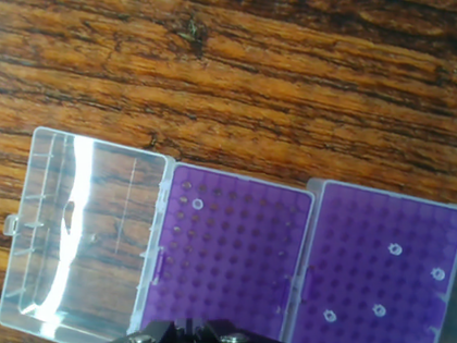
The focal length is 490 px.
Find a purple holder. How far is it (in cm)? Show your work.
Pixel: (385, 255)
Endpoints: (306, 276), (445, 307)
Size in the image = √((445 - 306)² + (307 - 276)²) = 142 px
Actual size ≈ 8.1 cm
Depth = focal length · actual size / size in the image = 490 · 8.1 / 142 = 28.0 cm
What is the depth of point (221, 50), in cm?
31.4
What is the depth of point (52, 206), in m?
0.321
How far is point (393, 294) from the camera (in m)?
0.278
